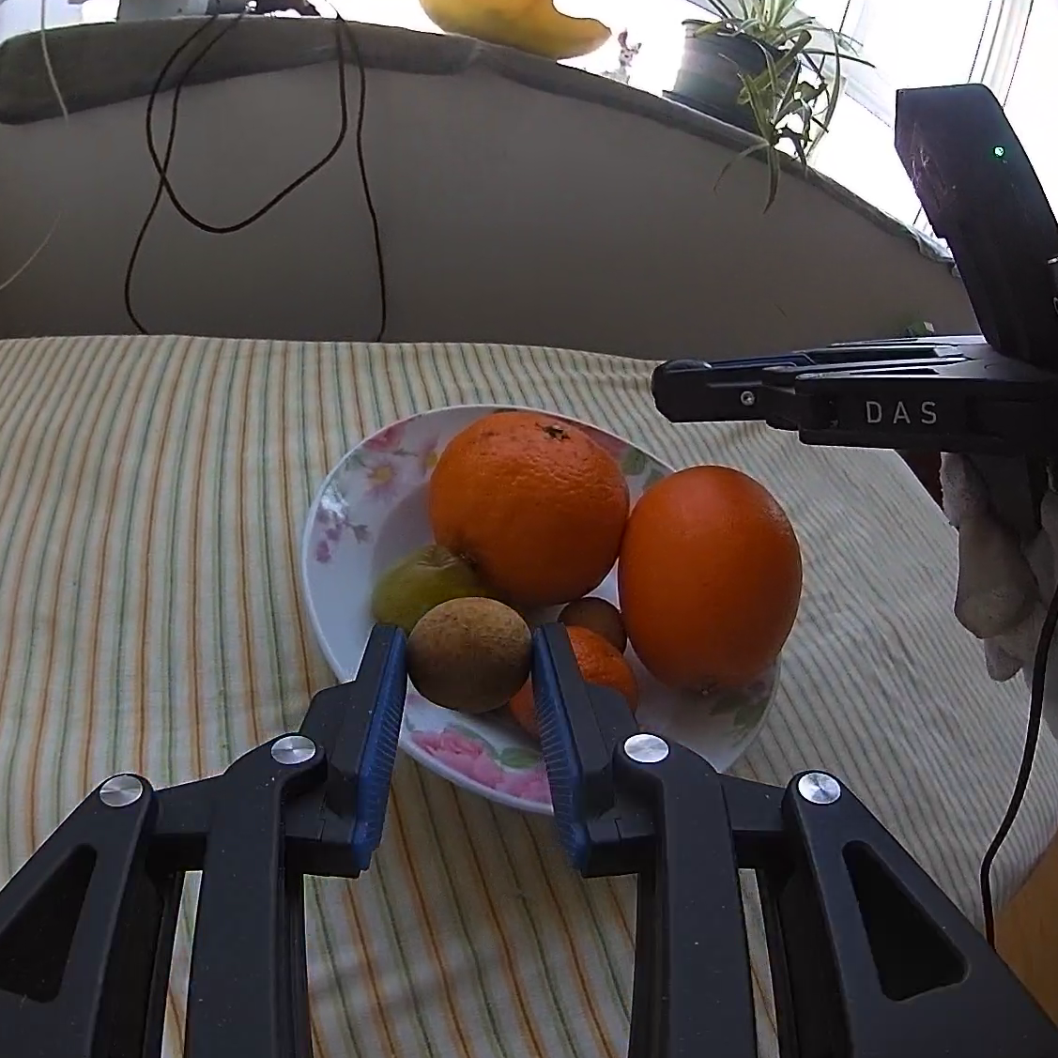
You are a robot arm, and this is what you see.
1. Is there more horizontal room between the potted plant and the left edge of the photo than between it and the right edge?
Yes.
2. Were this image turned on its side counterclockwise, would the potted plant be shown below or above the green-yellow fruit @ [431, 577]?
Above.
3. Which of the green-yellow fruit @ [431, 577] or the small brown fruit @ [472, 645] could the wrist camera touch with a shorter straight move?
The small brown fruit.
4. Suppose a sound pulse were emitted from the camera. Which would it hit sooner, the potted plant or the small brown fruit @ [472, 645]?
The small brown fruit.
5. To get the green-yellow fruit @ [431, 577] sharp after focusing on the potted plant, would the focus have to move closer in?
Yes.
